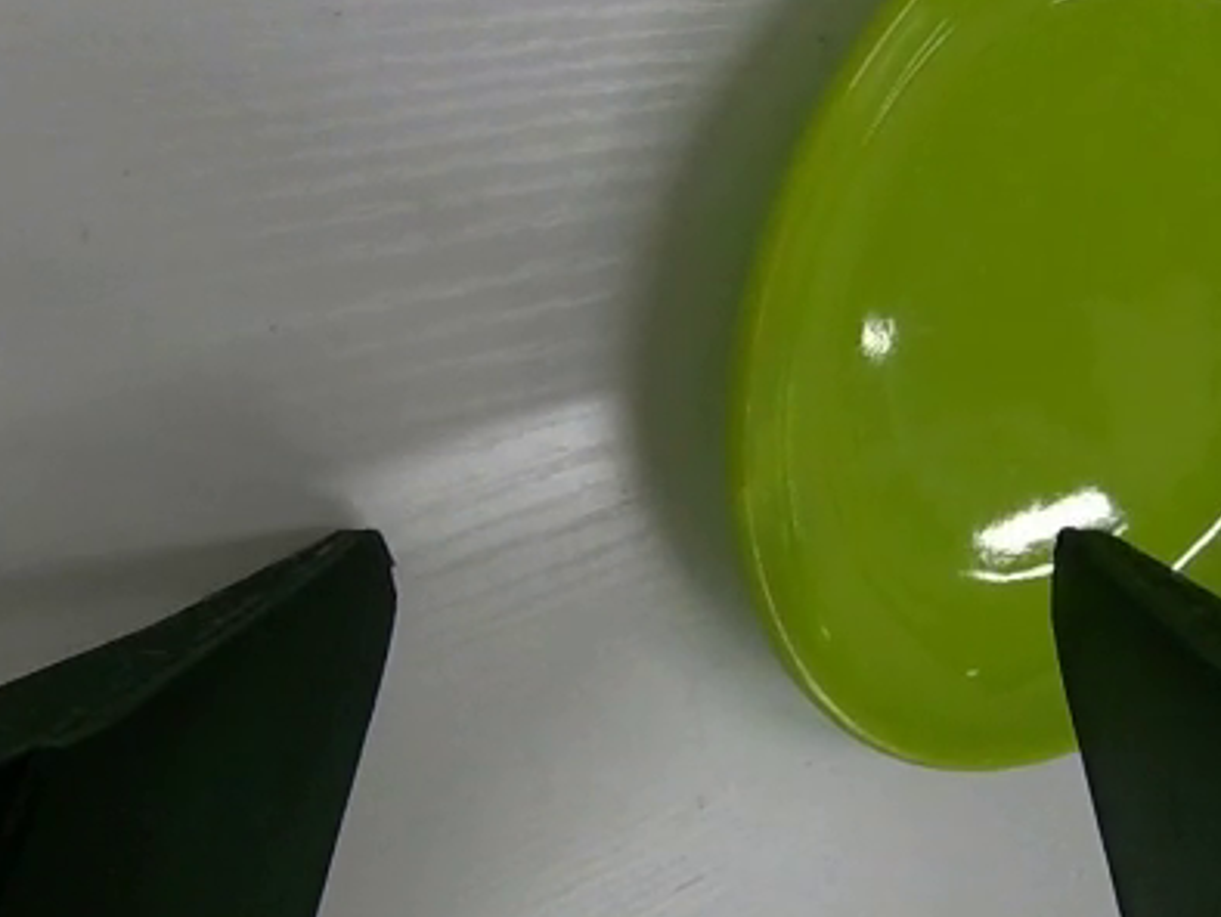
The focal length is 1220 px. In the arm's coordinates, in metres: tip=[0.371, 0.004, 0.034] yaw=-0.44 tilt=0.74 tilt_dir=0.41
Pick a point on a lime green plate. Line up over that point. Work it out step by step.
Lime green plate: at (1104, 236)
Spot straight below the gripper: (627, 487)
Offset right in the image ≈ 0.082 m
Offset up in the image ≈ 0.027 m
Image right, in the arm's axes = (cos(yaw), sin(yaw)) = (cos(-0.44), sin(-0.44)) = (0.905, -0.426)
Image up, in the arm's axes = (-sin(yaw), cos(yaw)) = (0.426, 0.905)
Move = offset right × image right + offset up × image up = 0.082 × (0.905, -0.426) + 0.027 × (0.426, 0.905) = (0.086, -0.010) m
Target = tip + move = (0.371, 0.004) + (0.086, -0.010) = (0.457, -0.006) m
Distance to move = √(0.086² + (-0.010)²) = 0.087 m
Lined up before the move (within 0.02 m)? 0.087 ≥ 0.02, so no
